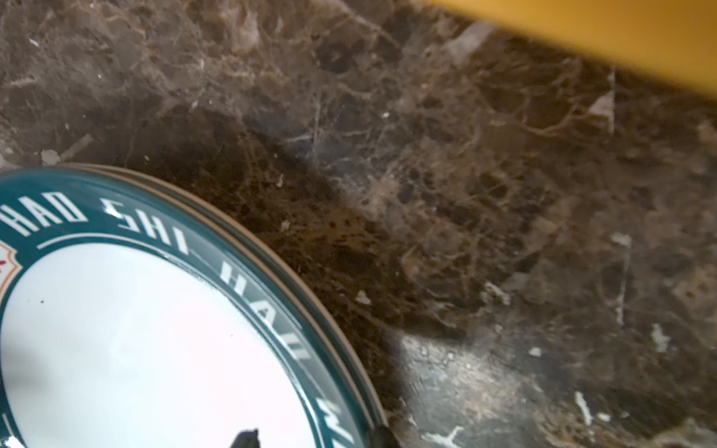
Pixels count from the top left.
measured depth of the surface at (638, 229) ... 4.1 inches
the surface at (579, 269) distance from lens ... 4.3 inches
the surface at (503, 169) observed depth ... 4.2 inches
